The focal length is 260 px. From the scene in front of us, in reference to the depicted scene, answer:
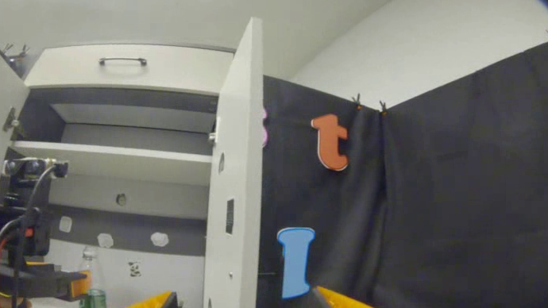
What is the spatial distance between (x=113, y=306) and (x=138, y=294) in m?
0.080

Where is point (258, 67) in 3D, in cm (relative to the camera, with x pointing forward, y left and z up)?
(24.5, 1.3, 10.1)

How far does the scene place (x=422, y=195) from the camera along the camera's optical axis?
750 millimetres

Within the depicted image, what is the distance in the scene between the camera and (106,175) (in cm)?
53.0

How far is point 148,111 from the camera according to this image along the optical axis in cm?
50.6

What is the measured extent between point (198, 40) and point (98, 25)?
700mm

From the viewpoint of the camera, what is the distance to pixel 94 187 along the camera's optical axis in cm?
52.3

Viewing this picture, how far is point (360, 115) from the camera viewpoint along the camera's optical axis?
1001 mm

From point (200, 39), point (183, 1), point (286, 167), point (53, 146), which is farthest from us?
point (200, 39)

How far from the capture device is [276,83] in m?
0.935

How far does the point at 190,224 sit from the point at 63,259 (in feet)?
1.195

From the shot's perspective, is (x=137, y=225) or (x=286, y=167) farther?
(x=286, y=167)

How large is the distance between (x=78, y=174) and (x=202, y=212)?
352mm

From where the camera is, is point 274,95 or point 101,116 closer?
point 101,116

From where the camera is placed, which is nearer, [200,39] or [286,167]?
[286,167]

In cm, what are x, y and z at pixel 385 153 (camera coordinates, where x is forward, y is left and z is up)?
(95.1, -44.6, 1.4)

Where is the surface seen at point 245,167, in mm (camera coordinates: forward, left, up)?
(202, 22, -12)

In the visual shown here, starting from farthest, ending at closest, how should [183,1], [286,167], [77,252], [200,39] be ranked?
[200,39] > [183,1] > [286,167] > [77,252]

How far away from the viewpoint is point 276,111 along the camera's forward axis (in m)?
0.870

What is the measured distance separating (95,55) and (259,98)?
410 millimetres

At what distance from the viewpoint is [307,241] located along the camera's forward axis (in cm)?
74.6

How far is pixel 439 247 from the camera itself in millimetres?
626

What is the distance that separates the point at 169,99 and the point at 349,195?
2.198ft
